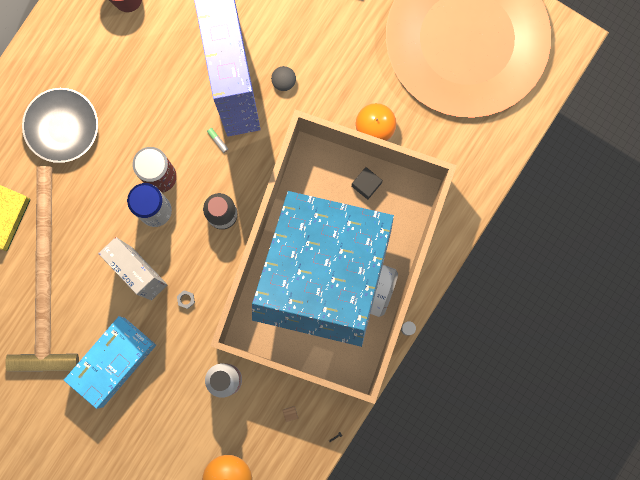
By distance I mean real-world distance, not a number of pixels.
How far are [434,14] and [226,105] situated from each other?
442mm

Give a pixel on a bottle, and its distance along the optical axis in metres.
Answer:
[223, 380], 1.874 metres

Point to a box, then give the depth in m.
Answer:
(323, 268), 1.877 m

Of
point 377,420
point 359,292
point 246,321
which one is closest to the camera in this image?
point 359,292

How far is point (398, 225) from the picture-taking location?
2.03 m

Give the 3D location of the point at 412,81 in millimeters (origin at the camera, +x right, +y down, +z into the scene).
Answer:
(149, -255, 2038)

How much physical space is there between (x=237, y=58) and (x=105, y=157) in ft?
1.25

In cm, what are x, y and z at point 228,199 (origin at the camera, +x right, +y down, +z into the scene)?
(-14.1, -6.2, 195.5)

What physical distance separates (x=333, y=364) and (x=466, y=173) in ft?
1.23

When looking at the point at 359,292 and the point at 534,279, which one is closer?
the point at 359,292

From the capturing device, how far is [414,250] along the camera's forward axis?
202.4 centimetres

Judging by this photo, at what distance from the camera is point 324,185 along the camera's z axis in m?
2.03

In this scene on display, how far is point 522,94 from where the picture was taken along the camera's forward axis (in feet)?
6.67

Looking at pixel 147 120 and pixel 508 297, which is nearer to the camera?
pixel 147 120

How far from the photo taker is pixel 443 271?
6.640 feet

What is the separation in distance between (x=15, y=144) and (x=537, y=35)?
86.0 centimetres

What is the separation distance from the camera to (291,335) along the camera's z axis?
2.01 metres

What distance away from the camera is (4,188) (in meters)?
2.00

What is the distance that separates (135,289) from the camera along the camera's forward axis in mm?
1844
